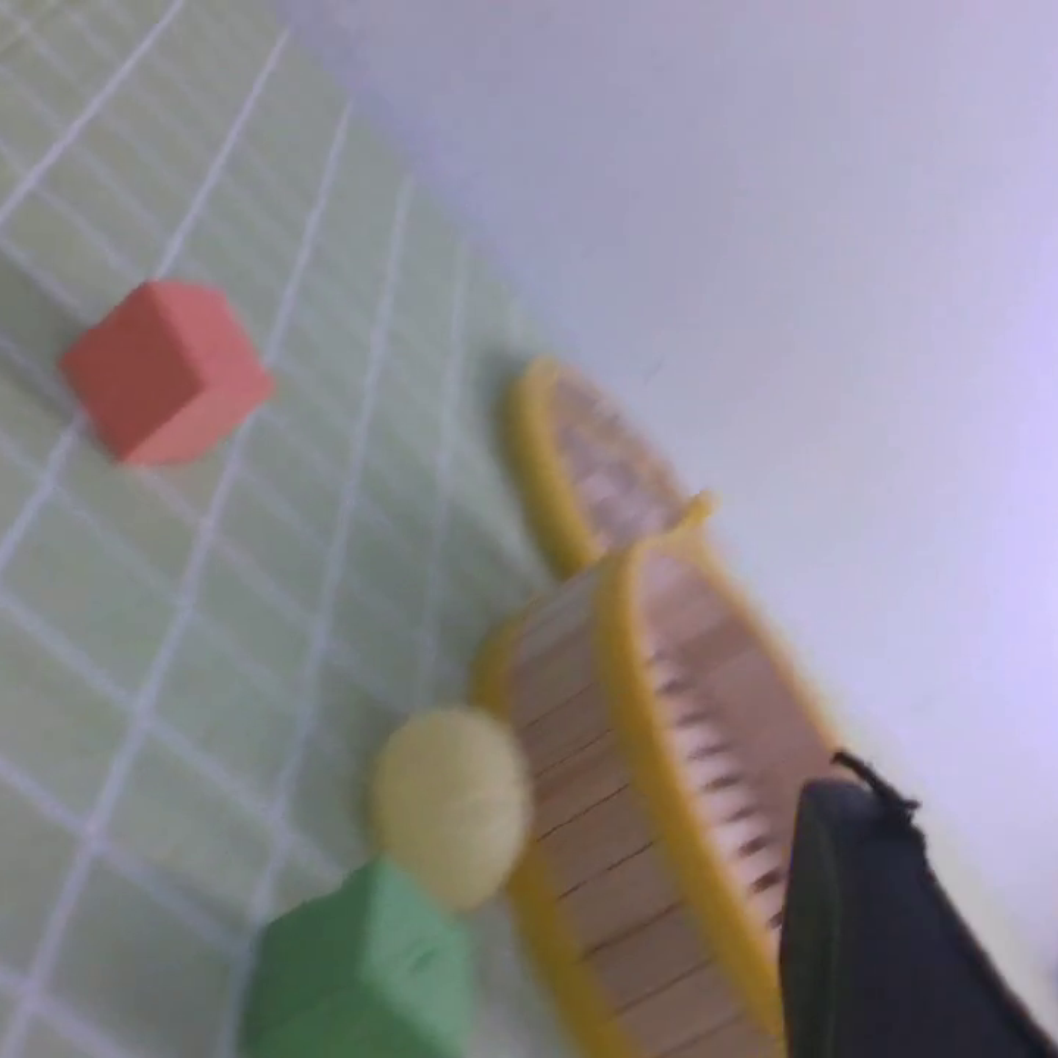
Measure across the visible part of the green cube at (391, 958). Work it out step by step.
Real size ≈ 4.8 cm
Edge pixels: (259, 958), (469, 958)
Size in the image = 469 - 259 = 210 px
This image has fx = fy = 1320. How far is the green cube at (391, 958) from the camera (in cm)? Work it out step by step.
Depth = focal length × real size / size in the image = 1320 × 4.8 / 210 = 30.2 cm
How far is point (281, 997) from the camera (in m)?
0.290
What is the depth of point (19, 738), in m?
0.277
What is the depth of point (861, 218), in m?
0.753
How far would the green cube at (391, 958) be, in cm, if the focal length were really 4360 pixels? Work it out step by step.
Depth = focal length × real size / size in the image = 4360 × 4.8 / 210 = 99.7 cm
